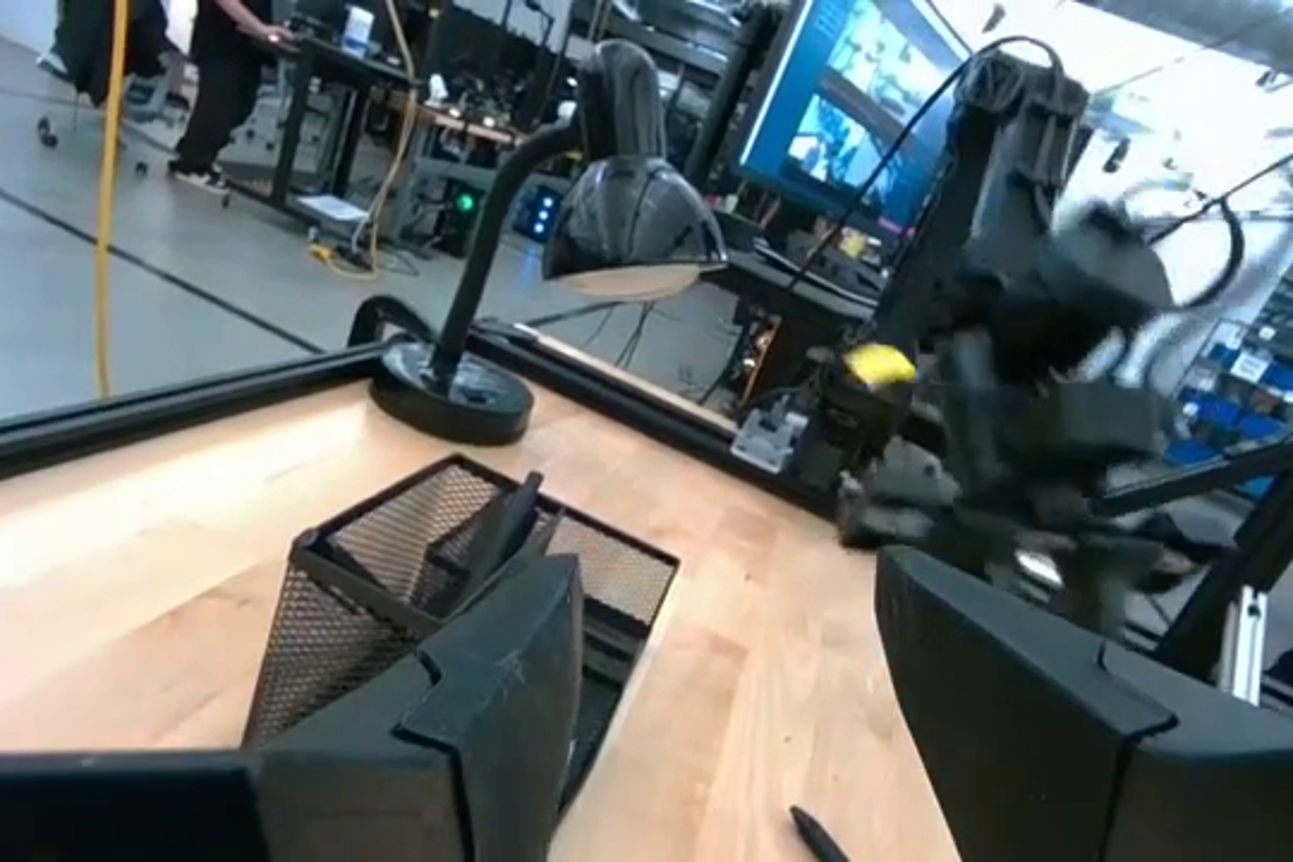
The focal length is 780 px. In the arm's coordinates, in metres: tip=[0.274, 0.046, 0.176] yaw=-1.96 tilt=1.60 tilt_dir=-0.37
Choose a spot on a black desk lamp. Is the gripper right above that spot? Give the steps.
Black desk lamp: at (597, 228)
Going straight down, the gripper lands: below the image
Offset right in the image ≈ -0.056 m
Offset up in the image ≈ 0.419 m
Image right, in the arm's axes = (cos(yaw), sin(yaw)) = (cos(-1.96), sin(-1.96)) = (-0.379, -0.925)
Image up, in the arm's axes = (-sin(yaw), cos(yaw)) = (0.925, -0.379)
Move = offset right × image right + offset up × image up = -0.056 × (-0.379, -0.925) + 0.419 × (0.925, -0.379) = (0.409, -0.107) m
New position = tip + move = (0.274, 0.046) + (0.409, -0.107) = (0.683, -0.061) m
Length of the move = √(0.409² + (-0.107)²) = 0.423 m
Lined up (within 0.02 m)? 0.423 ≥ 0.02, so no
